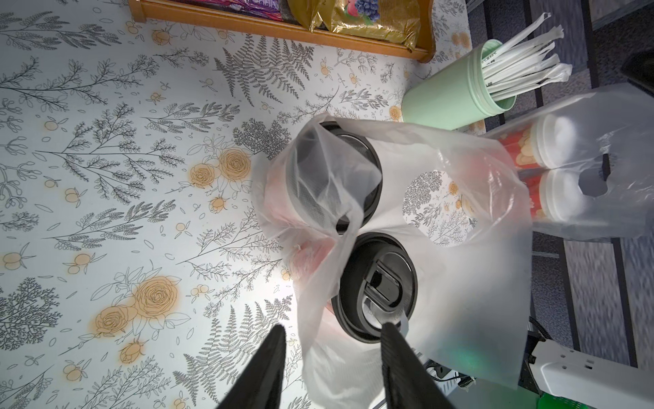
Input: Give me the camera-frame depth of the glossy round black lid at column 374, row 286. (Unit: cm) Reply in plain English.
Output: The depth of the glossy round black lid at column 374, row 286 is 19.1 cm.
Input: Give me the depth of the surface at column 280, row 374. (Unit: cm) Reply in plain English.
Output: The depth of the surface at column 280, row 374 is 8.6 cm.
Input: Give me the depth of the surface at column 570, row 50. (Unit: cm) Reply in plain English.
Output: The depth of the surface at column 570, row 50 is 50.4 cm.
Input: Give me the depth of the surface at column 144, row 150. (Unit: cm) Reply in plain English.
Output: The depth of the surface at column 144, row 150 is 26.5 cm.
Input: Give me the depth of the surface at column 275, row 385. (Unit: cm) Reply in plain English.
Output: The depth of the surface at column 275, row 385 is 8.1 cm.
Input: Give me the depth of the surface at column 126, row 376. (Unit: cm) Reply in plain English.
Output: The depth of the surface at column 126, row 376 is 24.8 cm.
